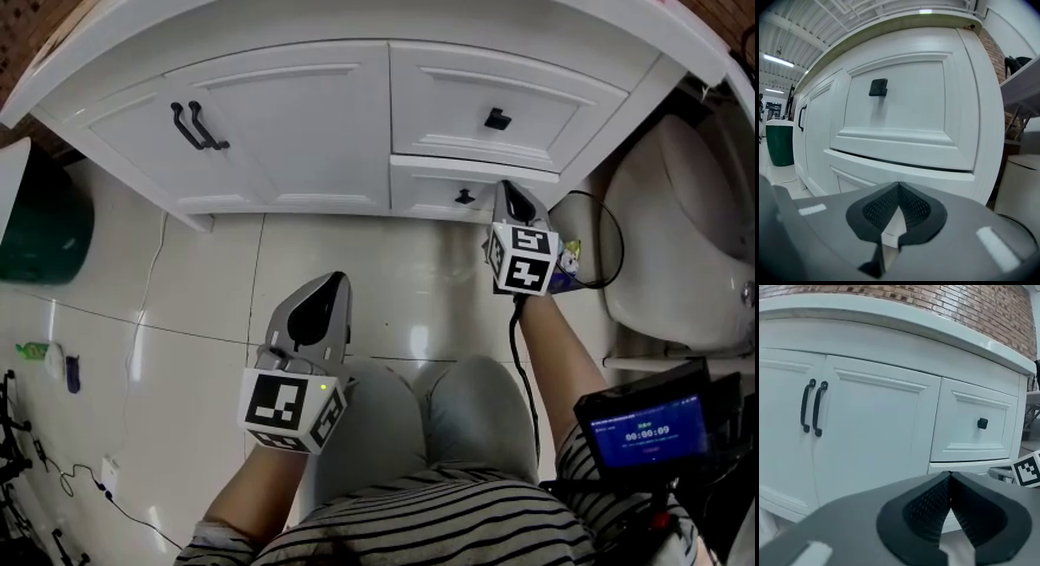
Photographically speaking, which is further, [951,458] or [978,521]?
[951,458]

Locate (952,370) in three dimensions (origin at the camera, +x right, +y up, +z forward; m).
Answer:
(0.130, 0.144, 0.291)

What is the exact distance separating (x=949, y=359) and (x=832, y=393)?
29.7cm

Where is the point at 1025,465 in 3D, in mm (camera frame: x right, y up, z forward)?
(223, -87, 155)

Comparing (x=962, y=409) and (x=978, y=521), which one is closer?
(x=978, y=521)

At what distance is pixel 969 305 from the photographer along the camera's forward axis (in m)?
0.649

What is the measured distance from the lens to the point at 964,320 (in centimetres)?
67.4

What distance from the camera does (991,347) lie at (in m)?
0.243

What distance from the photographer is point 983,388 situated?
29.3 centimetres

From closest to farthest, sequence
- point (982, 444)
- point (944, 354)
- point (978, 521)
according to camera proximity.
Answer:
1. point (978, 521)
2. point (944, 354)
3. point (982, 444)

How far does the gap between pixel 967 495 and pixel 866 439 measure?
27.0cm

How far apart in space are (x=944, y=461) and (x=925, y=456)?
58 millimetres

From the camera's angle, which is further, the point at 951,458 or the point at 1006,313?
the point at 1006,313

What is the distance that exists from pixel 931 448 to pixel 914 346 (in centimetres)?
26.2

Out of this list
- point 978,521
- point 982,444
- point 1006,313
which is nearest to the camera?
point 978,521

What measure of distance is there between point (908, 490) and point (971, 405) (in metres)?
0.303

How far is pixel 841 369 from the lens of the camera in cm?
29.5

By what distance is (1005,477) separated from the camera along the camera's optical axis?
0.226 meters

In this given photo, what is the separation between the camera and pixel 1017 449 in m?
0.315

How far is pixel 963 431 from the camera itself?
312 mm

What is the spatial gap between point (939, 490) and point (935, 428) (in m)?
0.233

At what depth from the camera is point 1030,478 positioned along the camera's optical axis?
0.143 m

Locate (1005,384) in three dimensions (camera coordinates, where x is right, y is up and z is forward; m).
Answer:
(0.324, 0.130, 0.290)
